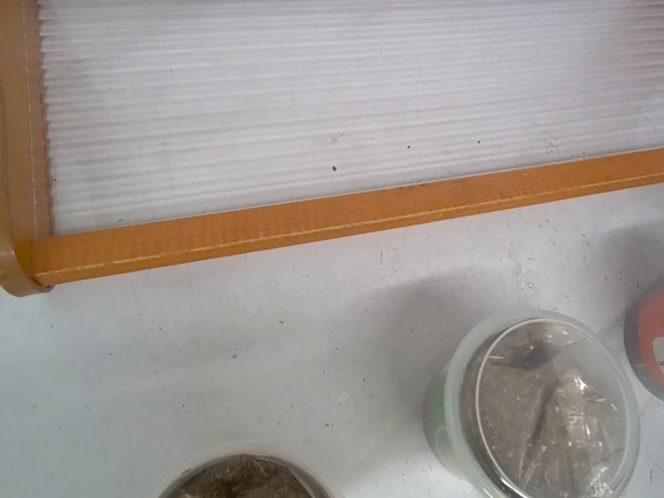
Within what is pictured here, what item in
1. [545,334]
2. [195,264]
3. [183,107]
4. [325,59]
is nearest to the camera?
[545,334]

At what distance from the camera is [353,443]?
0.652 feet

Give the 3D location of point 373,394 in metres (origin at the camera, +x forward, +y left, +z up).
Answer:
(0.208, -0.021, -0.070)

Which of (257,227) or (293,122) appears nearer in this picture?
(257,227)

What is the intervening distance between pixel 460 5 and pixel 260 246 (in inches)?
8.81

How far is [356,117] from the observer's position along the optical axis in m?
0.26

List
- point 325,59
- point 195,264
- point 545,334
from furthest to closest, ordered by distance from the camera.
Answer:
point 325,59, point 195,264, point 545,334

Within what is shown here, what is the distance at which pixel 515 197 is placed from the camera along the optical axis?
0.794 feet

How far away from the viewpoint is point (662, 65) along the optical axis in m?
0.32

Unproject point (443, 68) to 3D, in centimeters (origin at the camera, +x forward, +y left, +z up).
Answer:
(28.8, -7.3, 10.9)

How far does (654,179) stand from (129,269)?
1.001 feet

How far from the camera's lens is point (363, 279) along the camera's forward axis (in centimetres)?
22.9

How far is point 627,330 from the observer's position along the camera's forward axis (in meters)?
0.24

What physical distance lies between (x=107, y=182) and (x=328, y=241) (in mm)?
119

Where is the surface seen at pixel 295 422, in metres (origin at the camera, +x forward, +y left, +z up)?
(0.197, 0.018, -0.080)

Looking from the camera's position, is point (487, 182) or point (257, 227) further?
point (487, 182)

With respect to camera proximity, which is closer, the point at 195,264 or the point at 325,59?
the point at 195,264

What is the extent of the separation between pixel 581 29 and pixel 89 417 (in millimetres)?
389

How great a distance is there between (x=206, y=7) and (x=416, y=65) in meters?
0.14

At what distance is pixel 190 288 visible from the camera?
0.690ft

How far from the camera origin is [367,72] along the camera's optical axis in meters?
0.28

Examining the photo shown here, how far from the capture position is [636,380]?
236mm

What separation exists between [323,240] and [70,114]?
15.0 centimetres
